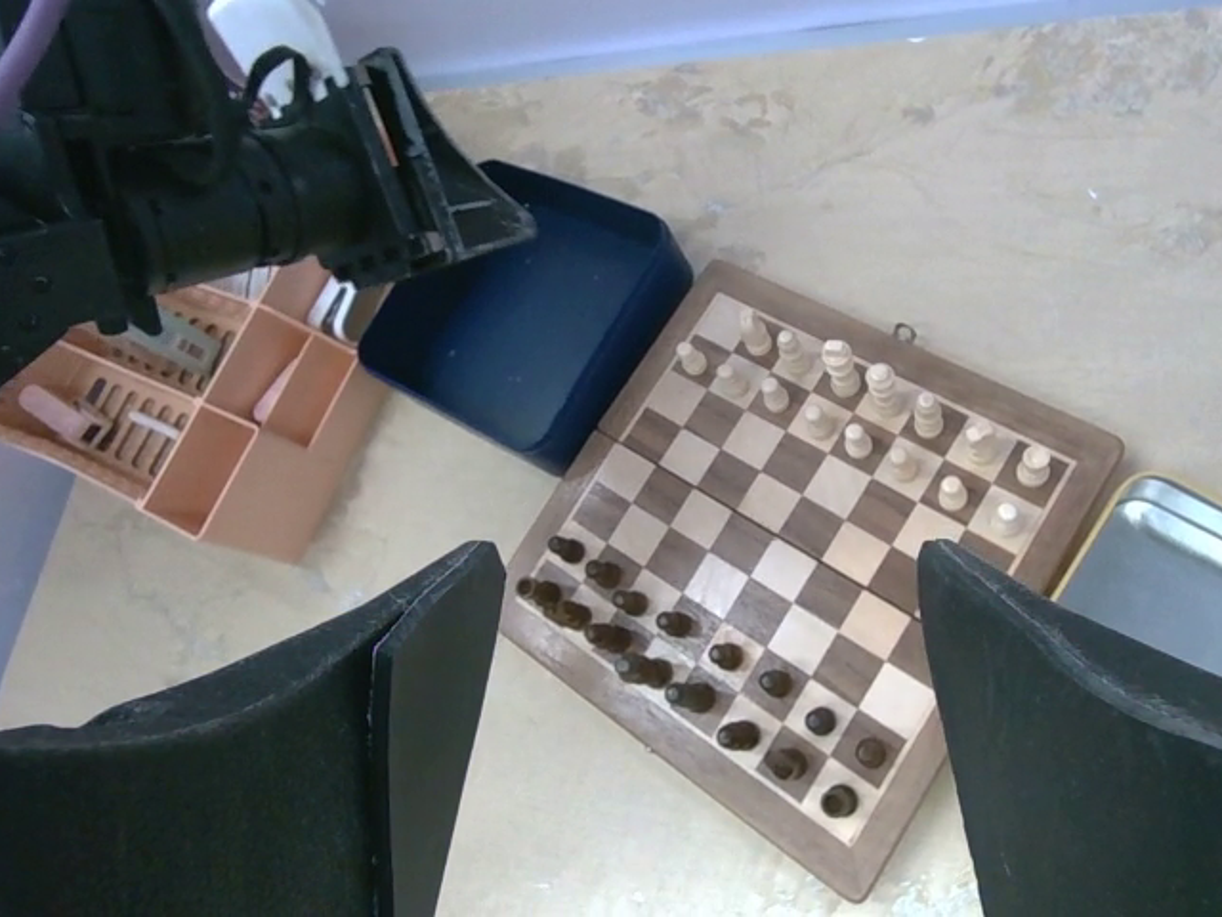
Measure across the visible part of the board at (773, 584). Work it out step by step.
Actual size ~ 28.9 cm
Opposite edges: (668, 762), (917, 345)
Size in pixels = sqrt((917 - 668)**2 + (762 - 345)**2) = 486 px
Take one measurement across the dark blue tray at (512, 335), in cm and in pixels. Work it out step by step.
Actual size ~ 19.6 cm
Opposite edges: (454, 417), (603, 197)
Size in pixels = sqrt((603 - 454)**2 + (417 - 197)**2) = 266 px
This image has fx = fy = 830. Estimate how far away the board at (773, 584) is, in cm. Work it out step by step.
Depth = focal length * actual size / size in pixels = 830 * 28.9 / 486 = 49.4 cm
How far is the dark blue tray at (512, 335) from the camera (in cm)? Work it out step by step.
Depth = focal length * actual size / size in pixels = 830 * 19.6 / 266 = 61.2 cm
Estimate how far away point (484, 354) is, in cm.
63.1
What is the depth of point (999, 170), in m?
0.558
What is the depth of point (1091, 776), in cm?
8.1
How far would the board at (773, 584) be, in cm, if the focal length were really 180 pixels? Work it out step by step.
Depth = focal length * actual size / size in pixels = 180 * 28.9 / 486 = 10.7 cm
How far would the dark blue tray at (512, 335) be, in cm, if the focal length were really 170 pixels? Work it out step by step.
Depth = focal length * actual size / size in pixels = 170 * 19.6 / 266 = 12.5 cm
